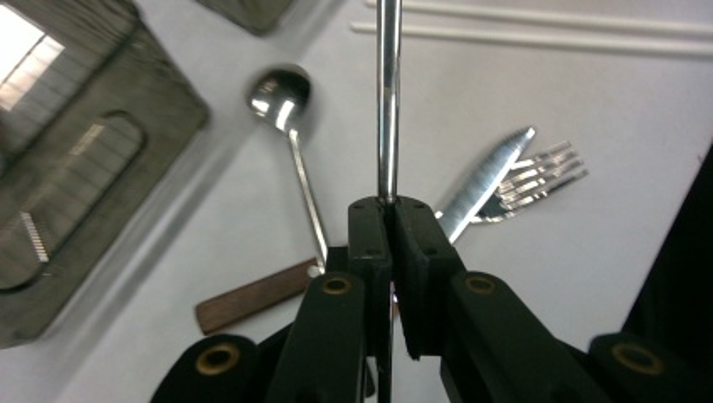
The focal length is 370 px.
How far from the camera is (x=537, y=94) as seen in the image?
207 millimetres

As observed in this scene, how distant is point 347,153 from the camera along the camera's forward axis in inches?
7.87

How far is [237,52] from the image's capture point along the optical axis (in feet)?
0.700

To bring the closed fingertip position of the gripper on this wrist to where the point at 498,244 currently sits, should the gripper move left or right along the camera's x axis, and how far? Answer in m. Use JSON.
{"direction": "right", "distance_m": 0.064}

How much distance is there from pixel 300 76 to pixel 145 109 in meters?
0.082

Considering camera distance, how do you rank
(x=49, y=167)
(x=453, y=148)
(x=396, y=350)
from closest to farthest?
(x=49, y=167)
(x=396, y=350)
(x=453, y=148)

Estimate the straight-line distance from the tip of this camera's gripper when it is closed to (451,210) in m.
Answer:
0.083

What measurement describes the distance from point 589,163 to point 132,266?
249 mm

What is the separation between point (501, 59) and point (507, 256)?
114 mm

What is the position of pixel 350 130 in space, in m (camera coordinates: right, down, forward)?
(-0.003, -0.040, 0.203)

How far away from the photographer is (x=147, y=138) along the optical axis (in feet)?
0.545

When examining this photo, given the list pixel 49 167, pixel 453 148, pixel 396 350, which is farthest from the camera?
pixel 453 148

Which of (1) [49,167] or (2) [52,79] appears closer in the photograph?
(1) [49,167]

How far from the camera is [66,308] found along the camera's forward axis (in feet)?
0.592

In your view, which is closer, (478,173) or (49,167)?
(49,167)

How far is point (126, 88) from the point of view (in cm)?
14.1

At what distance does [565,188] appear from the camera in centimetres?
19.5

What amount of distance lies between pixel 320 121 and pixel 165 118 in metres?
0.077

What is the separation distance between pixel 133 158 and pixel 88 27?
101 millimetres

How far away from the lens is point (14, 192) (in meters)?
0.123

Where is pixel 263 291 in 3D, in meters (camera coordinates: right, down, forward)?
(-0.045, 0.044, 0.178)

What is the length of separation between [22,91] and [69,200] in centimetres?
7.4

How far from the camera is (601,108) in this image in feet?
0.671

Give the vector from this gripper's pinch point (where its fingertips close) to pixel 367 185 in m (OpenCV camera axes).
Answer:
(-0.004, -0.016, 0.083)

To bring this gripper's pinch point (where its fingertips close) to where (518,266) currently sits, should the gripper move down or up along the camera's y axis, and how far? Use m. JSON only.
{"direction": "down", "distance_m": 0.025}

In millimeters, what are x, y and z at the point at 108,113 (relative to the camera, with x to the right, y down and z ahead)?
(-95, -34, 139)

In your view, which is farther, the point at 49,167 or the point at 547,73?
the point at 547,73
